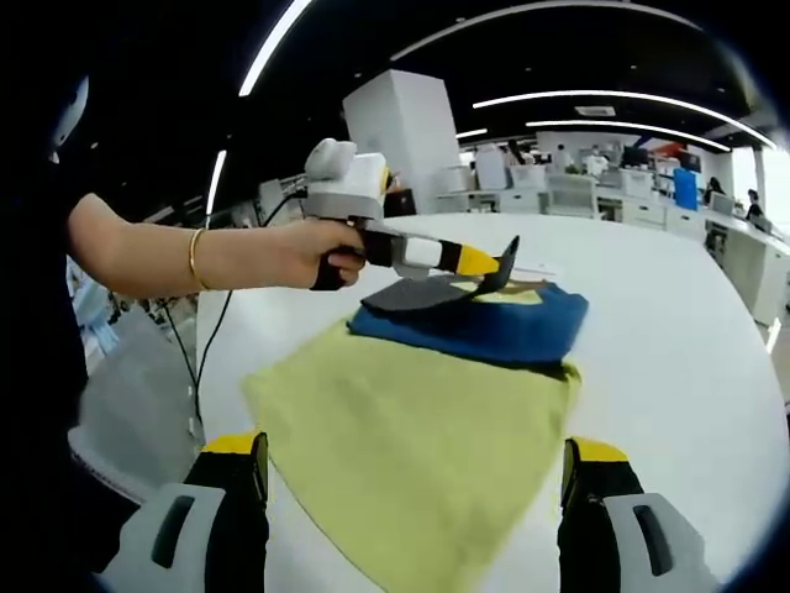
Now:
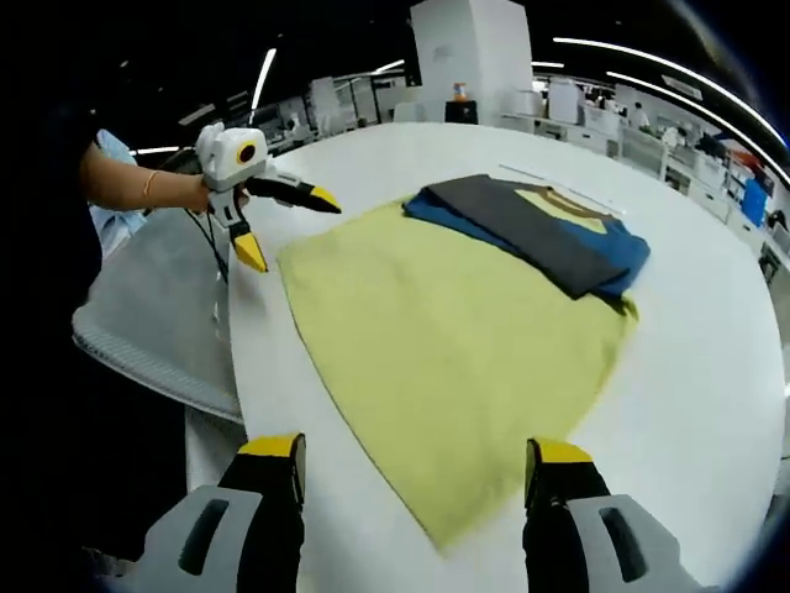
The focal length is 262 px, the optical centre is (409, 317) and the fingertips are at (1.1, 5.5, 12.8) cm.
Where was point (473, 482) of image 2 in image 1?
[448, 570]
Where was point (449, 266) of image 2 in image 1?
[395, 379]
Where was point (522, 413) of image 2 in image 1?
[481, 498]
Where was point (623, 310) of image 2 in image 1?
[565, 376]
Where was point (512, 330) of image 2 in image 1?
[459, 426]
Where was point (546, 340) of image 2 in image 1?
[492, 427]
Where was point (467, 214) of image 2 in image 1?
[406, 321]
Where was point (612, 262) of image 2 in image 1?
[550, 330]
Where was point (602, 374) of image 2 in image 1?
[552, 444]
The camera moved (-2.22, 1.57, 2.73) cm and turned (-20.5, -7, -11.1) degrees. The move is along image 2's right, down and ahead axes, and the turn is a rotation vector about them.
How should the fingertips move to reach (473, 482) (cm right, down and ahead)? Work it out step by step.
Match in image 1: (448, 570)
Lens distortion: too large to triangulate
Depth by eye ≈ 12.1 cm
Right of the camera ≈ 3.5 cm
Down from the camera ≈ 9.0 cm
From the fingertips = (right, down, depth) - fingertips = (3.5, 9.0, 12.1) - (1.1, 5.5, 12.8) = (2.4, 3.5, -0.7) cm
Between the fingers? no
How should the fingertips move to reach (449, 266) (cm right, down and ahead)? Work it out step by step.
Match in image 1: (395, 379)
Lens distortion: too large to triangulate
Depth by eye ≈ 25.0 cm
Right of the camera ≈ 4.0 cm
Down from the camera ≈ -5.0 cm
From the fingertips = (right, down, depth) - fingertips = (4.0, -5.0, 25.0) - (1.1, 5.5, 12.8) = (2.9, -10.5, 12.2) cm
Between the fingers? no
